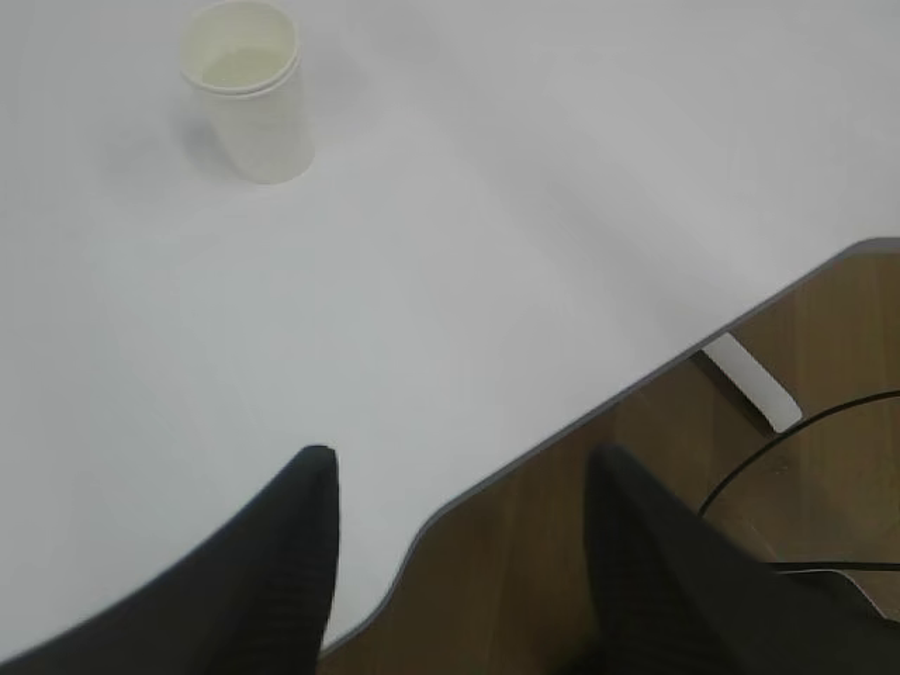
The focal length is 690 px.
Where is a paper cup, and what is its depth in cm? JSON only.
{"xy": [239, 42], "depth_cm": 42.0}
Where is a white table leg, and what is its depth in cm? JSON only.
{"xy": [736, 362], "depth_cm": 119.5}
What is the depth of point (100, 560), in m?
0.322
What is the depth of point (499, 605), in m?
1.011
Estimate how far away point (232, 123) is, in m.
0.397
